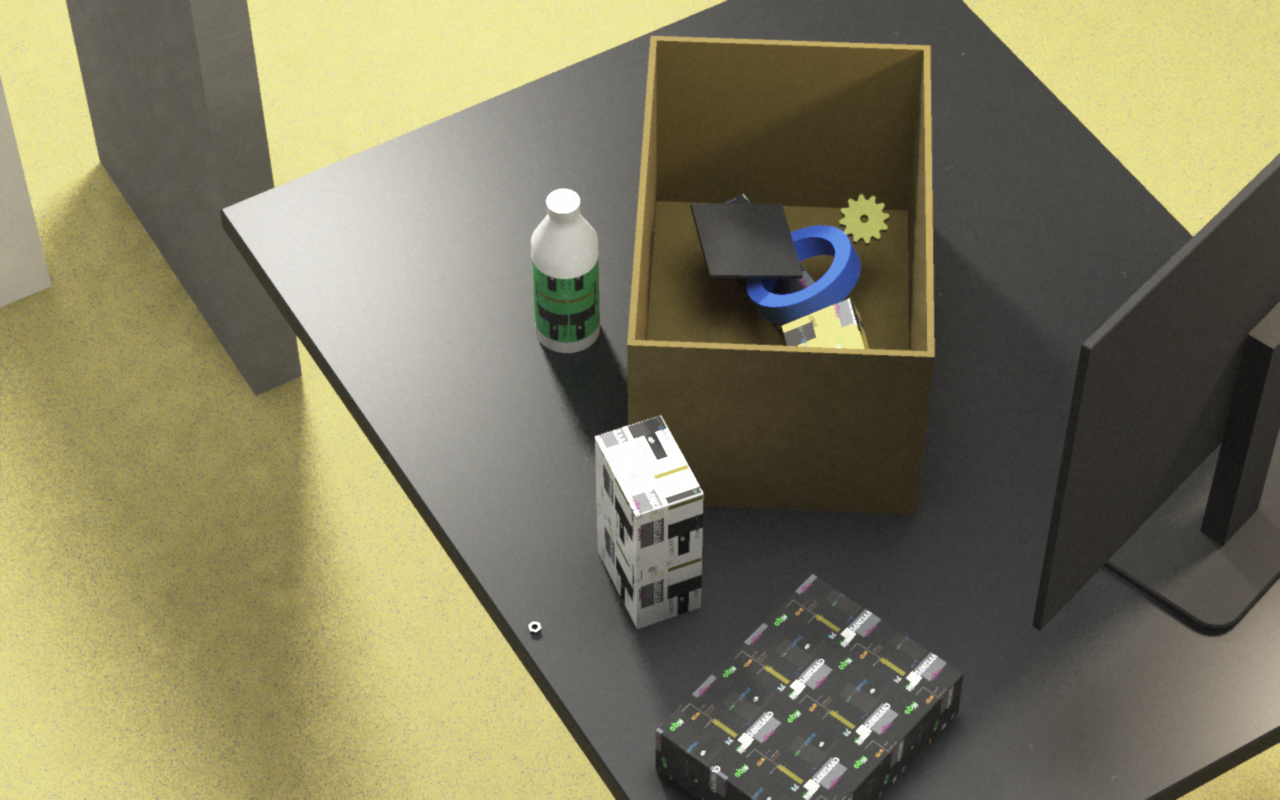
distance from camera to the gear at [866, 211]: 9 ft
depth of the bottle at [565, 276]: 9 ft
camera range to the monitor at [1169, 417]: 8 ft
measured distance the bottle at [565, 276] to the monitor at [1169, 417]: 2 ft
